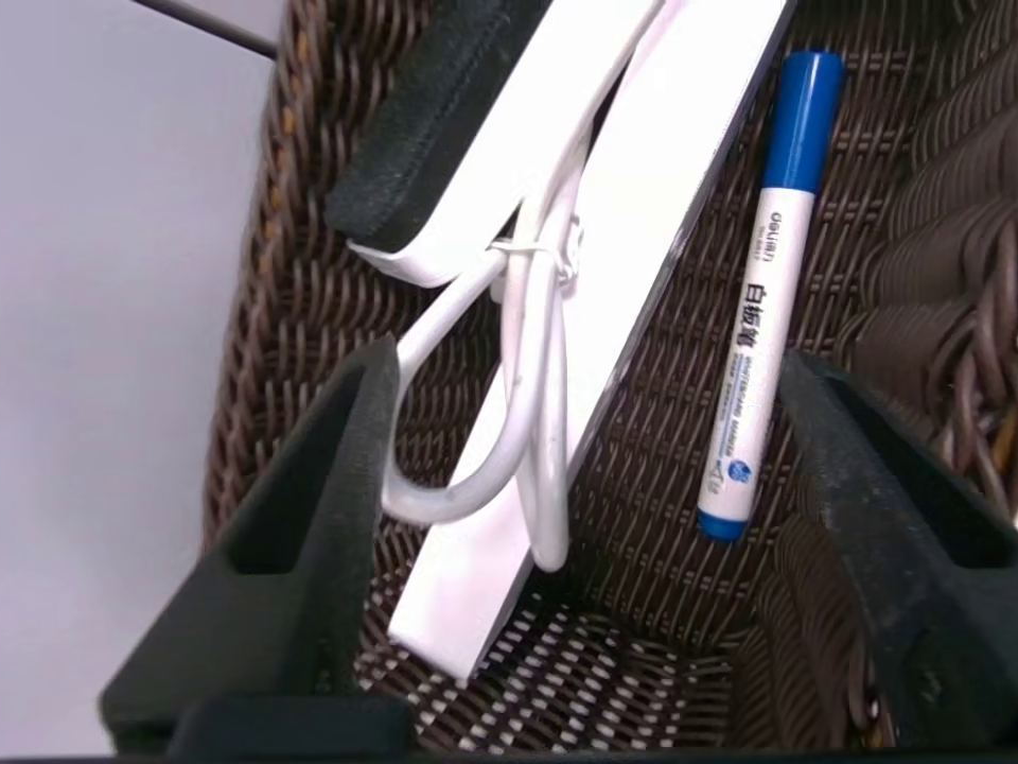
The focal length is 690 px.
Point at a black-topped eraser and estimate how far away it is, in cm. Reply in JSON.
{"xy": [460, 138], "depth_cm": 17.2}
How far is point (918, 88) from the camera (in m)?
0.20
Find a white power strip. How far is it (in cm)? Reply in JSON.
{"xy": [651, 211], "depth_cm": 17.6}
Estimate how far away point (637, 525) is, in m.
0.25
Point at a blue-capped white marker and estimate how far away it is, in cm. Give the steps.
Position in the image: (761, 351)
Edge pixels: (720, 540), (817, 52)
Size in pixels = √((817 − 720)² + (540 − 52)²) = 498 px
True size ≈ 15.4 cm
Distance from the camera = focal length × true size / size in pixels = 690 × 15.4 / 498 = 21.3 cm
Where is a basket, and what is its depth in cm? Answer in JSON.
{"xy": [979, 211], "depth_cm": 13.0}
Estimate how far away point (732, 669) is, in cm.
21.5
